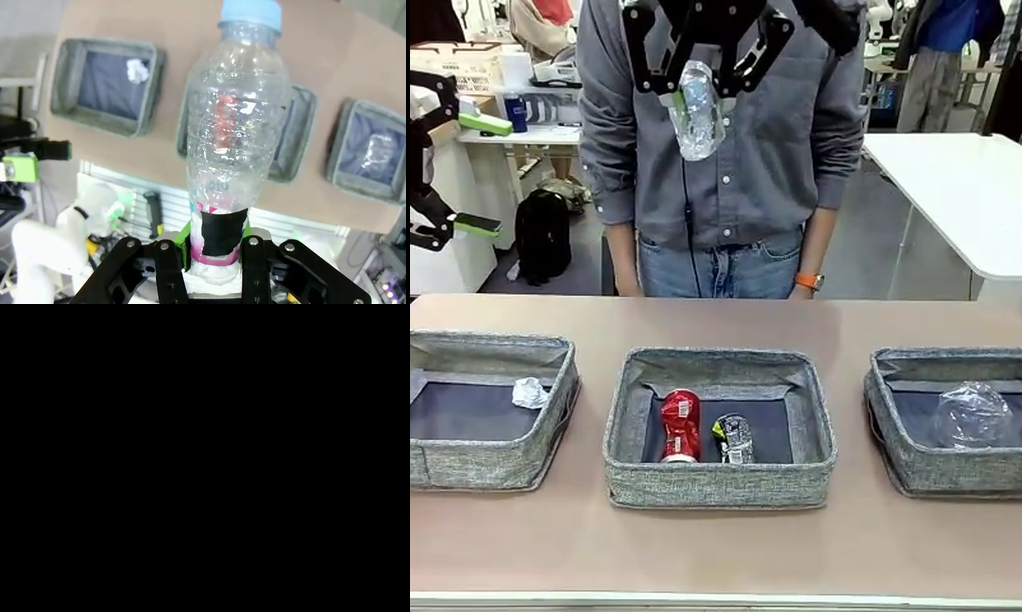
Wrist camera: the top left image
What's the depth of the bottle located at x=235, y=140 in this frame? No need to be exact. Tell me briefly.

The depth is 88 mm.

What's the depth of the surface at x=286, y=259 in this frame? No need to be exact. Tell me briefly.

The depth is 95 mm.

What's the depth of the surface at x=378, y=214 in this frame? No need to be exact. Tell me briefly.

The depth is 559 mm.

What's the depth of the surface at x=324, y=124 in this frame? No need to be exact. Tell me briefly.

The depth is 525 mm.

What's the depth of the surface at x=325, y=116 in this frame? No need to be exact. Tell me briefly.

The depth is 519 mm.

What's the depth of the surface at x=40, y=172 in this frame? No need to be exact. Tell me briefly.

The depth is 1776 mm.

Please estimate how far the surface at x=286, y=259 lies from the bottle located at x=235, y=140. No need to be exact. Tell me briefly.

Roughly 60 mm in a straight line.

